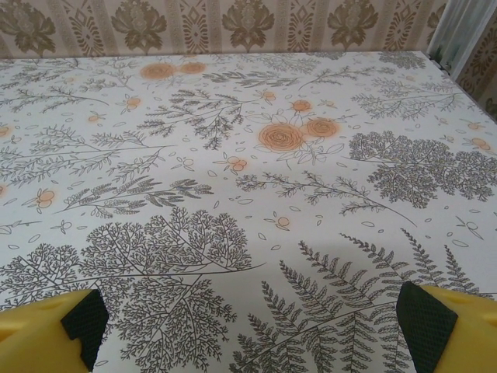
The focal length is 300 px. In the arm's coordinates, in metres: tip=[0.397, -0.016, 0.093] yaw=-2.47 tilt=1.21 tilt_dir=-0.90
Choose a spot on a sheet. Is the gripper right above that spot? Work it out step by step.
Sheet: at (249, 202)
Going straight down, the gripper lands at: (252, 368)
Offset right in the picture ~ -0.001 m
Offset up in the picture ~ 0.108 m
Picture right, in the arm's axes = (cos(yaw), sin(yaw)) = (cos(-2.47), sin(-2.47)) = (-0.783, -0.622)
Picture up, in the arm's axes = (-sin(yaw), cos(yaw)) = (0.622, -0.783)
Move = offset right * picture right + offset up * picture up = -0.001 * (-0.783, -0.622) + 0.108 * (0.622, -0.783) = (0.068, -0.084) m
New position = tip + move = (0.397, -0.016) + (0.068, -0.084) = (0.465, -0.100) m
Distance to move = sqrt(0.068**2 + (-0.084)**2) = 0.108 m
Lined up (within 0.02 m)? 0.108 >= 0.02, so no
